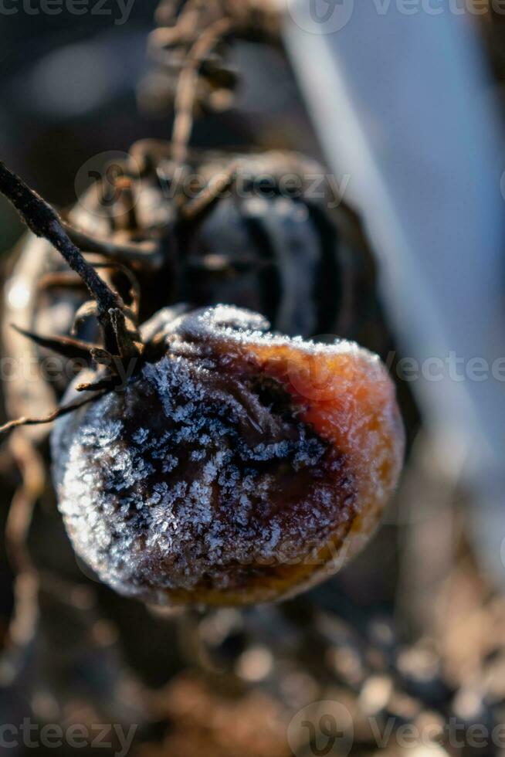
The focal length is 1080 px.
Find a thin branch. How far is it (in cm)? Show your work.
Position in the image: (192, 86)
Edge pixels: (174, 158), (215, 21)
Apparent size = √((215 − 174)² + (158 − 21)²) = 143 px
Real size ≈ 2.6 cm
Depth = focal length × real size ÷ apparent size = 1080 × 2.6 ÷ 143 = 19.6 cm
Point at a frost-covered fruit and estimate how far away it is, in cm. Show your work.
Position in the image: (228, 463)
Edge pixels: (65, 519), (395, 408)
Apparent size = √((395 − 65)² + (519 − 408)²) = 348 px
Real size ≈ 4.6 cm
Depth = focal length × real size ÷ apparent size = 1080 × 4.6 ÷ 348 = 14.3 cm
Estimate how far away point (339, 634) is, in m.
0.227
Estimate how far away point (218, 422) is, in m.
0.141
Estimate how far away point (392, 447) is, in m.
0.150
